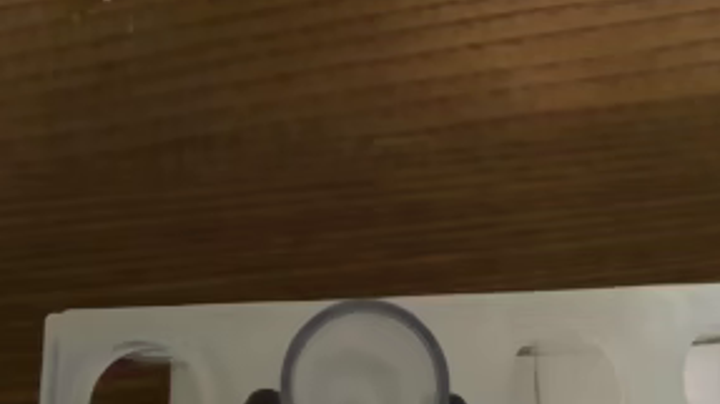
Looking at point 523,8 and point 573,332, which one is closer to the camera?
point 573,332

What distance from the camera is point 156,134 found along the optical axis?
8.90 inches

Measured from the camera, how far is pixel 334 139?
8.86 inches

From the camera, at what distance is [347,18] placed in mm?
234

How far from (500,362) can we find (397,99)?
0.119 m

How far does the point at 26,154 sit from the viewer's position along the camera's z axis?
0.738ft

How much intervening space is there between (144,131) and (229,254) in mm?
43

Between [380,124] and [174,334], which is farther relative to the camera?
[380,124]

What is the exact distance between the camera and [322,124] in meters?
0.226

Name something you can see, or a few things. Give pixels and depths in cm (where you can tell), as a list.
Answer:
- clear test tube (365, 385)
- rack (628, 400): 11.9 cm

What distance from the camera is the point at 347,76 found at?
0.753 ft

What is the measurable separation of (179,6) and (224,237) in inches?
2.80

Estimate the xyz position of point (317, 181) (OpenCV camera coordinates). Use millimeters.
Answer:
(-12, -6, 222)

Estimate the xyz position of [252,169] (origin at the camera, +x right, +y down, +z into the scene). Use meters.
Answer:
(-0.030, -0.009, 0.223)

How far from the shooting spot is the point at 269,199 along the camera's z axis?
221mm

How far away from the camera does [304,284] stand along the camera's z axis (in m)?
0.215

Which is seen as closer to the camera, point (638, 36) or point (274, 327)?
point (274, 327)

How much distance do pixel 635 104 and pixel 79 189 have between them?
0.513ft
